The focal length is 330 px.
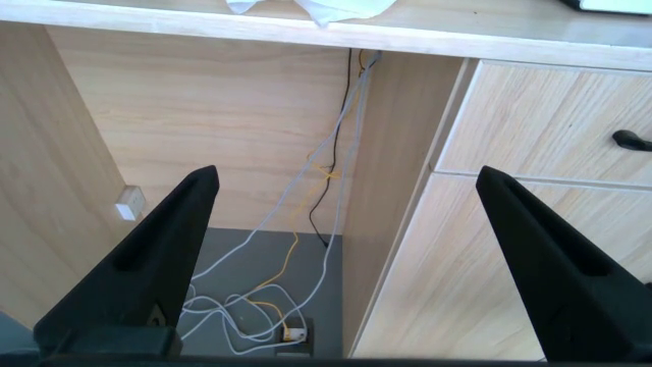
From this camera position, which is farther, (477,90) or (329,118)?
(329,118)

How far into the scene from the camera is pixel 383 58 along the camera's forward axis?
2.063 ft

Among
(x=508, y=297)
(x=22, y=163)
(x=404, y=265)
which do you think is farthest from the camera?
(x=22, y=163)

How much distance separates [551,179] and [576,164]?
0.030m

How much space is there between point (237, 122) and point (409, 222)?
1.998 ft

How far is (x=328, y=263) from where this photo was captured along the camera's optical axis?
1.144 m

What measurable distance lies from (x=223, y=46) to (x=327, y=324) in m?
0.821

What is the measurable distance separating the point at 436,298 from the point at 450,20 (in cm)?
44.9

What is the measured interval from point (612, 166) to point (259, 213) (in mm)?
962

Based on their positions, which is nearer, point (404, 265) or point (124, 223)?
point (404, 265)

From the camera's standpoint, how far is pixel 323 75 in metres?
0.778

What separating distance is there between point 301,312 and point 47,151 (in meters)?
0.781

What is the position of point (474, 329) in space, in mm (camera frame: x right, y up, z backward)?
(292, -273, -674)

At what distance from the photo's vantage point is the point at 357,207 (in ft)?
2.841

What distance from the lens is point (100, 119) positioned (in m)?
0.894

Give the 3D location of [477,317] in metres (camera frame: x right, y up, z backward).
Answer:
(0.280, -0.232, -0.631)

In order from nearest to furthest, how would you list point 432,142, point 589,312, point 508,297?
1. point 589,312
2. point 432,142
3. point 508,297

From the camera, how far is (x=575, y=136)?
13.36 inches

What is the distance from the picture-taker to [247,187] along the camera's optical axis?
106.1 cm

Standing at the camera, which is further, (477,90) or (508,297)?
(508,297)

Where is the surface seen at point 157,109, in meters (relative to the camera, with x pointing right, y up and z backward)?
(-0.443, 0.217, -0.865)

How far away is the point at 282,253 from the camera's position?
115.3cm

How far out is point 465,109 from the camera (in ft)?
1.026
